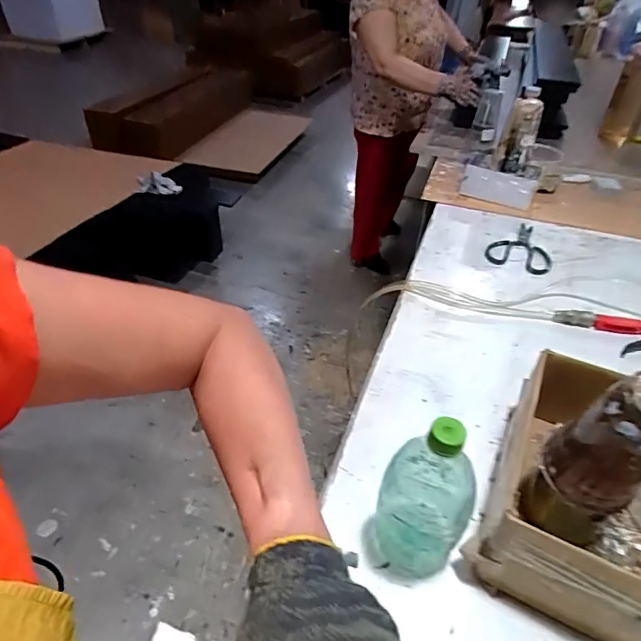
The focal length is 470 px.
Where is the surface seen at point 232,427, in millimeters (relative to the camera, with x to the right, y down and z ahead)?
(-61, 74, 323)

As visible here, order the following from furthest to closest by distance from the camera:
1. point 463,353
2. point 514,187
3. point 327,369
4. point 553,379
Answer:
point 327,369 > point 514,187 > point 463,353 > point 553,379

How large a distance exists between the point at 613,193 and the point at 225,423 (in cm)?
127.8

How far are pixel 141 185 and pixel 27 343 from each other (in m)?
2.476

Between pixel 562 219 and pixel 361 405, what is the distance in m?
0.830

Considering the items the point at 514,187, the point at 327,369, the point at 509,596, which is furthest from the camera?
the point at 327,369

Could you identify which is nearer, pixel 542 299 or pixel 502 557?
pixel 502 557

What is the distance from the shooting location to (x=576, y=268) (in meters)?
0.972

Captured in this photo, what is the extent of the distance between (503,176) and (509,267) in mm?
300

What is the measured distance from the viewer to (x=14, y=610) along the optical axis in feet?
0.756

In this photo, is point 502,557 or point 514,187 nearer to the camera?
point 502,557

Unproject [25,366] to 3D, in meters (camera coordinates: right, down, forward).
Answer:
(-0.152, 0.024, 0.240)

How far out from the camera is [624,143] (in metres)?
1.550

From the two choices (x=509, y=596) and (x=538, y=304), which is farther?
(x=538, y=304)

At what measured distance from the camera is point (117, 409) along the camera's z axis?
171.5cm

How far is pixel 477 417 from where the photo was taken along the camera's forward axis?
0.656 metres

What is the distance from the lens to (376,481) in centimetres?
57.5

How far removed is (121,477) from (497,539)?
1.388m

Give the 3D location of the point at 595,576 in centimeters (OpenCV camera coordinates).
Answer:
(23.7, 22.1, 40.2)

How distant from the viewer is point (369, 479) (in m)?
0.577

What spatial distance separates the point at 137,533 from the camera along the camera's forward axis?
136.8 centimetres

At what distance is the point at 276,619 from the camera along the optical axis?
212mm

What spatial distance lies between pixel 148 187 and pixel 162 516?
5.606 ft
